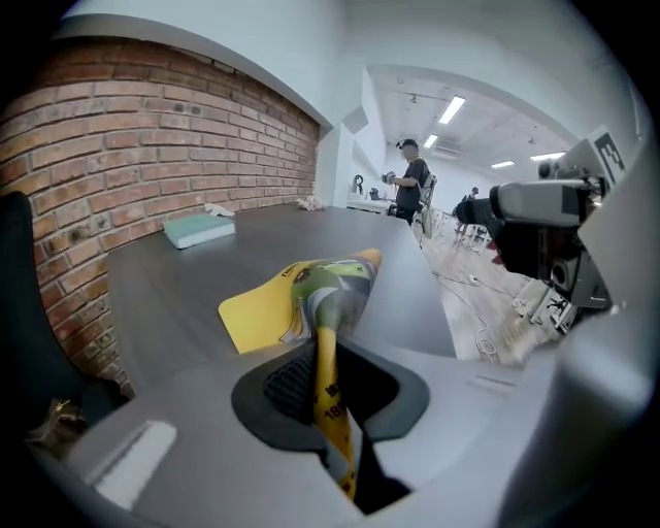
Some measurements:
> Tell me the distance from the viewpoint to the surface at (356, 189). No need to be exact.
Around 2.7 m.
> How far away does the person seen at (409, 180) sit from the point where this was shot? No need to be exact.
Around 1.6 m.
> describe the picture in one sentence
A fisheye wrist view shows a gripper holding a yellow, printed flexible item over a dark table beside a brick wall, with a person in dark clothes standing in the bright room behind.
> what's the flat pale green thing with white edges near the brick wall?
It looks like a thick book or a book-shaped box with a green cover.
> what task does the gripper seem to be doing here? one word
Grasping
